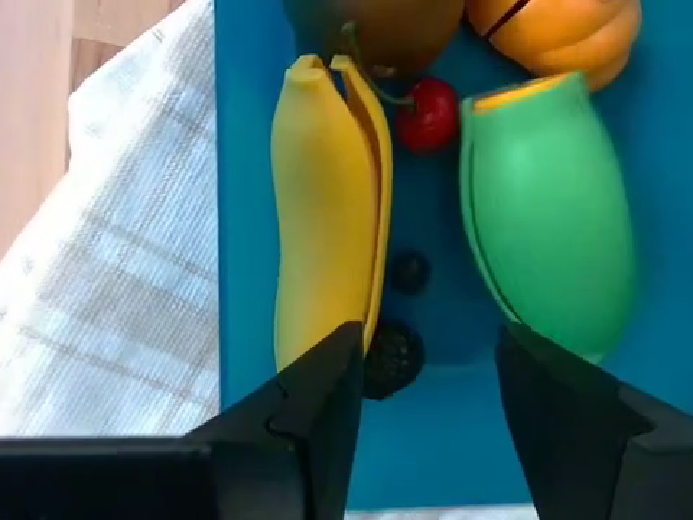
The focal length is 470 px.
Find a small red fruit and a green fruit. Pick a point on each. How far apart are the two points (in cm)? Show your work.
Small red fruit: pixel (429, 116), depth ≈ 14.0 cm
Green fruit: pixel (552, 217), depth ≈ 12.6 cm
Offset across the image ≈ 4.5 cm
Depth offset = 14.0 − 12.6 = 1.4 cm
Straight-line distance = √(offset across the image² + depth offset²) = √(4.5² + 1.4²) = 4.7 cm
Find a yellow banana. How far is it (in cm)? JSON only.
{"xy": [328, 217], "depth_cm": 12.6}
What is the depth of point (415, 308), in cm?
17.2
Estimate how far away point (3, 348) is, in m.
0.141
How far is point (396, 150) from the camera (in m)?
0.158
